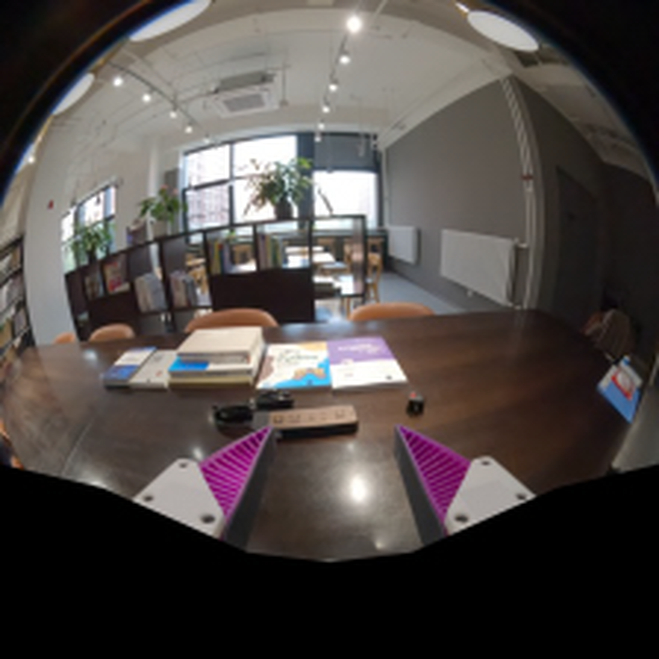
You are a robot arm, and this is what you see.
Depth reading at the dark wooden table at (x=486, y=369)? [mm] Roughly 681 millimetres.
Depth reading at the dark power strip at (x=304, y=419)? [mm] Roughly 507 millimetres.
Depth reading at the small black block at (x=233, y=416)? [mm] Roughly 530 millimetres.
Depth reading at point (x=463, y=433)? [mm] Roughly 467 millimetres.
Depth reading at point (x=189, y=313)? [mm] Roughly 2100 millimetres.
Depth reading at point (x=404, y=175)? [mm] Roughly 4545 millimetres.
